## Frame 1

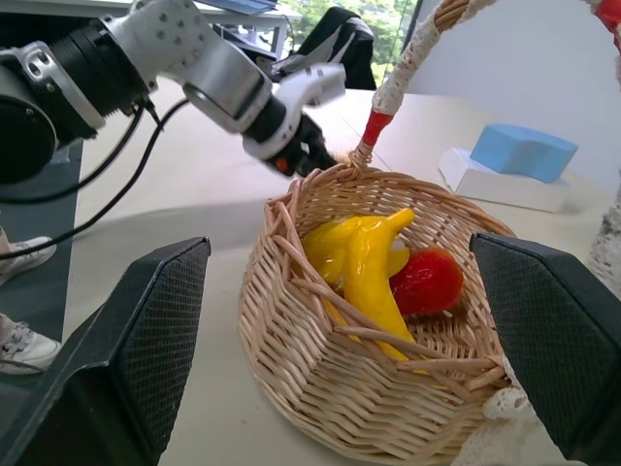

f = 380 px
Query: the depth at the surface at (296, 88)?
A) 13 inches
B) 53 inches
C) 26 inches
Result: A
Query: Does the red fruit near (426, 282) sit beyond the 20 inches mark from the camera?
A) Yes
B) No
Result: B
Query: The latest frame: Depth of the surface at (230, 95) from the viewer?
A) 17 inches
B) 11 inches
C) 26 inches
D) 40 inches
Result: B
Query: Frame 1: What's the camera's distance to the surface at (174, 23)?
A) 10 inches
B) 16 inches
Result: A
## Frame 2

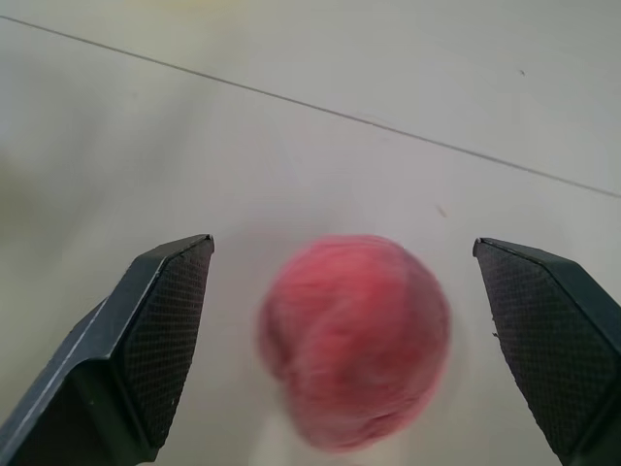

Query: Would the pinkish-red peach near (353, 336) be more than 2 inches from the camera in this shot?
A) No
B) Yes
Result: B
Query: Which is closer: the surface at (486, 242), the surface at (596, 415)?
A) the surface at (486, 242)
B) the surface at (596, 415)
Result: B
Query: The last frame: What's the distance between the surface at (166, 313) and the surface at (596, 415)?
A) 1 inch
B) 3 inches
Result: B
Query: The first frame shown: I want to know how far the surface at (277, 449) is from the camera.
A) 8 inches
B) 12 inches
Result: A
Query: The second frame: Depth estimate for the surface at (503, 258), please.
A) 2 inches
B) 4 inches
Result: B
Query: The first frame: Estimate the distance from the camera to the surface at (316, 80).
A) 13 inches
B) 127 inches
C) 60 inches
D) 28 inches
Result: A
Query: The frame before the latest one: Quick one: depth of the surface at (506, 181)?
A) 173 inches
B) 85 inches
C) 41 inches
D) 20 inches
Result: D
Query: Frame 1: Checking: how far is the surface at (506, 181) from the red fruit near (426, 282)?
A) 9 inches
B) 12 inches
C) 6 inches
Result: B
